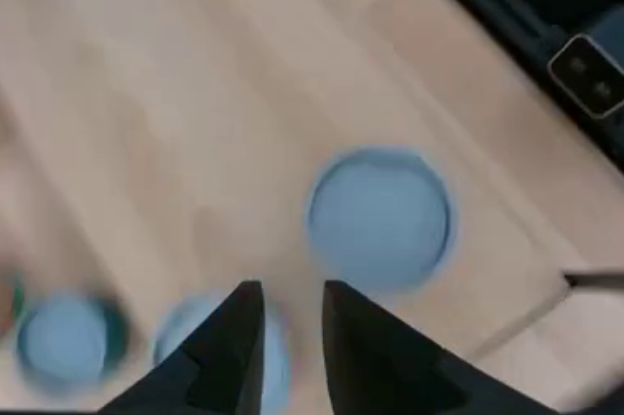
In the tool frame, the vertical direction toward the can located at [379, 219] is down.
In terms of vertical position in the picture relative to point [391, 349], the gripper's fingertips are further up.
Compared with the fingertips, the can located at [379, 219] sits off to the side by 5.1 cm to the right.
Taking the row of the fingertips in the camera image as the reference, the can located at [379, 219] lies above it.
